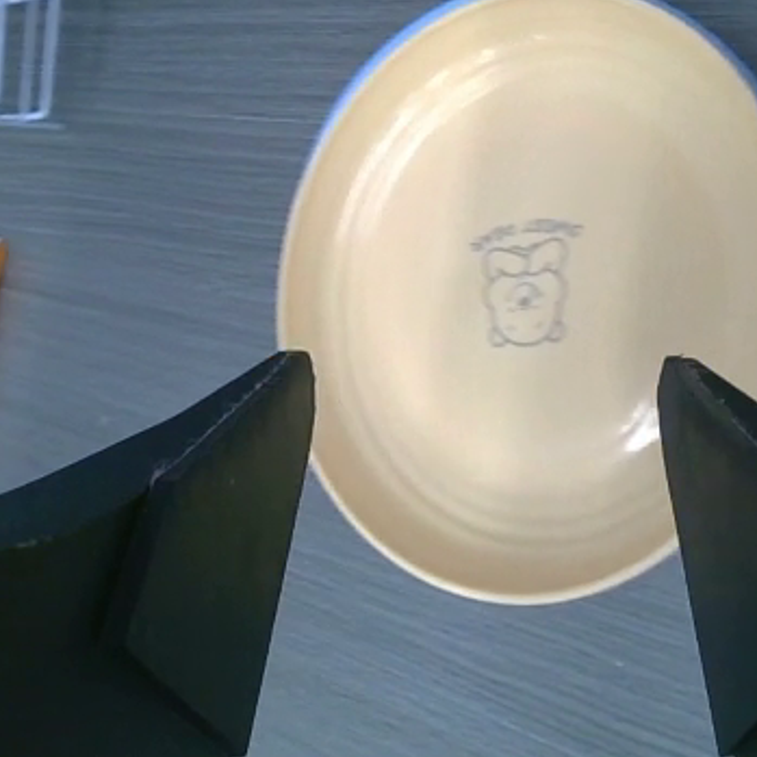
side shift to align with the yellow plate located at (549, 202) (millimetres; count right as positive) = 20
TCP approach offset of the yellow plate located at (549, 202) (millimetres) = 126
